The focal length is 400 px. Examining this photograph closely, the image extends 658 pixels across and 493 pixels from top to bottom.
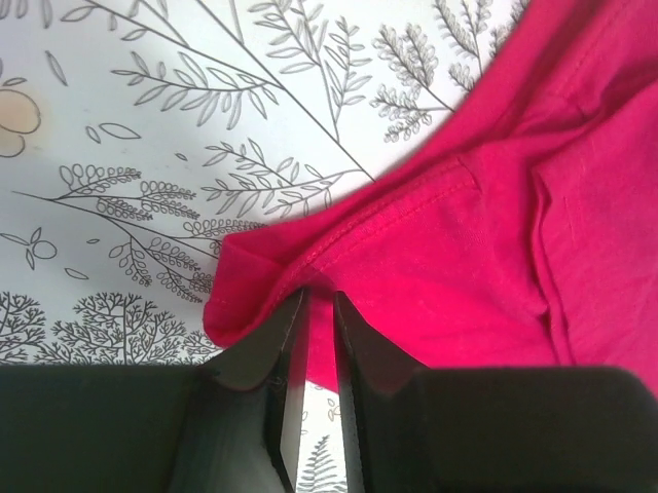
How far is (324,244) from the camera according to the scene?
0.135m

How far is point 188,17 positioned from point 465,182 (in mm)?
99

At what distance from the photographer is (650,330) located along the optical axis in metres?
0.284

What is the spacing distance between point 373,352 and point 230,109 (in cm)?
7.4

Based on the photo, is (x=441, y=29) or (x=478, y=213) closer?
(x=441, y=29)

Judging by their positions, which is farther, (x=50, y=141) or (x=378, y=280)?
(x=378, y=280)

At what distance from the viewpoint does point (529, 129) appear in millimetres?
142

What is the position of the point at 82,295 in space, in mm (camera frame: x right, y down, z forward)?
(-71, 14, 120)

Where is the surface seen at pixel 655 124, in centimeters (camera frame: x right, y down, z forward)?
(12.7, -4.8, 15.2)

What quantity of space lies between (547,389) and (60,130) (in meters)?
0.112

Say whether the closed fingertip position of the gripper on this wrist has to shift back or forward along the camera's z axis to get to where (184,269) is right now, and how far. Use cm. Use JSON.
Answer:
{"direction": "back", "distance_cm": 2.1}

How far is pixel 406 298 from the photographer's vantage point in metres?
0.165

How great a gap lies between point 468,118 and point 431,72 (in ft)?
0.072

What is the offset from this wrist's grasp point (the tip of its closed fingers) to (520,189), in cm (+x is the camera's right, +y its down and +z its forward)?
(7.7, -4.1, 0.3)

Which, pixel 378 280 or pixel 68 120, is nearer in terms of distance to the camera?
pixel 68 120

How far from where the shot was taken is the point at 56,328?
122mm

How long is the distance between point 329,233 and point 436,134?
51 mm

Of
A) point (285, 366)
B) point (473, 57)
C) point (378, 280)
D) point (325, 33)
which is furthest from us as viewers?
point (378, 280)

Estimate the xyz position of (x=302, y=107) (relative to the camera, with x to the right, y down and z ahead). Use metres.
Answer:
(-0.005, -0.042, 0.117)

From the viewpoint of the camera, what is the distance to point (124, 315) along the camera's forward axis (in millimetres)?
129

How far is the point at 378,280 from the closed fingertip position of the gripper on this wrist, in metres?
0.025

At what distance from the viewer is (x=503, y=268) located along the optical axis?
170mm

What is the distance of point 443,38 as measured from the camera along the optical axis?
0.404 feet

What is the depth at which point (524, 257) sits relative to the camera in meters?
0.172

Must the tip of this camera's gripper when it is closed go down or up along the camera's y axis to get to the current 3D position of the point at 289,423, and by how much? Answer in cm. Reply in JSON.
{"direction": "down", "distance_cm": 2.2}

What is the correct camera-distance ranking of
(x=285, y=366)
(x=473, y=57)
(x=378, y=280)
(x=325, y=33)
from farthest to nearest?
(x=378, y=280), (x=473, y=57), (x=325, y=33), (x=285, y=366)

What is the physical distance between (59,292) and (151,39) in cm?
7.5
